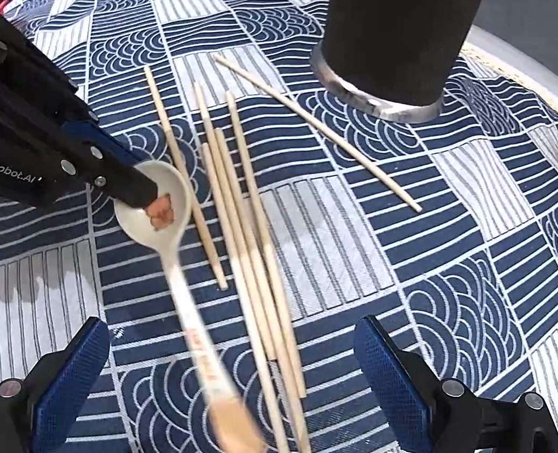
Q1. Distance from pixel (x=182, y=371) to the black utensil holder seen at (x=405, y=2) in centimeters?
A1. distance from the black utensil holder seen at (x=405, y=2) to pixel (x=182, y=371) is roughly 22.9 centimetres

Q2. Depth reading at the black utensil holder seen at (x=405, y=2) in centimeters?
A2. The black utensil holder seen at (x=405, y=2) appears at a camera distance of 14.9 centimetres.

Q3. camera to pixel (x=373, y=230) distance pls
Use centimeters.
A3. Measured from the camera, pixel (x=373, y=230) is 17.7 centimetres away.

Q4. How far apart, point to point, are pixel (x=369, y=200) and pixel (x=34, y=18) in centimeters?
A4. As the crow flies, pixel (x=369, y=200) to pixel (x=34, y=18) is 48.1 centimetres.

Q5. Is pixel (x=34, y=18) located more distant from the camera compared to pixel (x=202, y=58)?
A5. yes

Q6. Estimate the distance that separates pixel (x=202, y=58) and pixel (x=373, y=230). Use centimeters.
A6. The distance separating pixel (x=202, y=58) and pixel (x=373, y=230) is roughly 18.9 centimetres.

